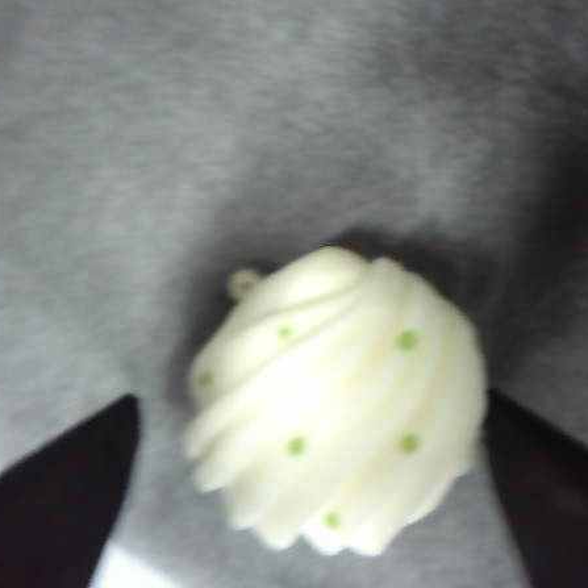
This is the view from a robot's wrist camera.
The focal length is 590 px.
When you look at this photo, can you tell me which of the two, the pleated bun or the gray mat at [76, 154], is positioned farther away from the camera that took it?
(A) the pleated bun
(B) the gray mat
(B) the gray mat
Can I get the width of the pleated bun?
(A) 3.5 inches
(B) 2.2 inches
(B) 2.2 inches
